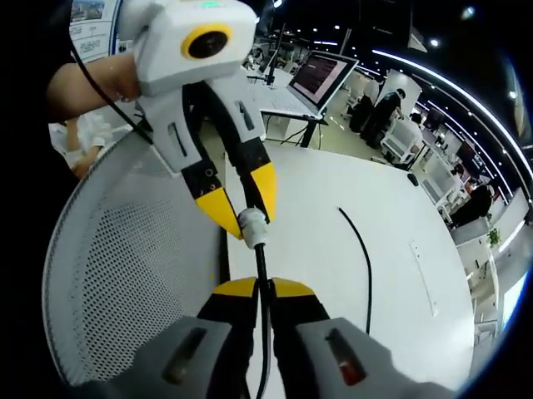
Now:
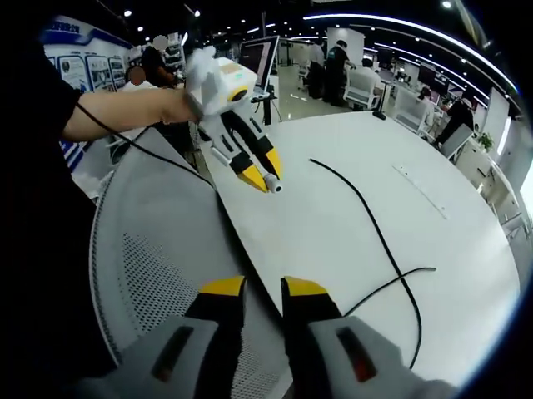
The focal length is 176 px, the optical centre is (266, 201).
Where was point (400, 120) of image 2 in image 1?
[426, 187]
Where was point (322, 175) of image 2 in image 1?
[342, 232]
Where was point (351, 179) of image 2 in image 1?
[368, 246]
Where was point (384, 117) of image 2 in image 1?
[417, 183]
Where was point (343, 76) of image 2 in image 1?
[388, 121]
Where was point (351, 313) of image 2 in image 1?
hidden
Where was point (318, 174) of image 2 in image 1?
[339, 228]
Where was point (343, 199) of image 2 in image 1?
[353, 268]
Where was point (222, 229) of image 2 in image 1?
[217, 256]
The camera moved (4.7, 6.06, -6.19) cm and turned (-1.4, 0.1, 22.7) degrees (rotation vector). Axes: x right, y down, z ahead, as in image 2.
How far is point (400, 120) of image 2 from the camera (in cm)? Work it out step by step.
In image 1: (426, 187)
Lens distortion: too large to triangulate
Depth ≈ 163.5 cm
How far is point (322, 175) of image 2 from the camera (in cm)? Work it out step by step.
In image 1: (342, 232)
Lens distortion: too large to triangulate
Depth ≈ 46.9 cm
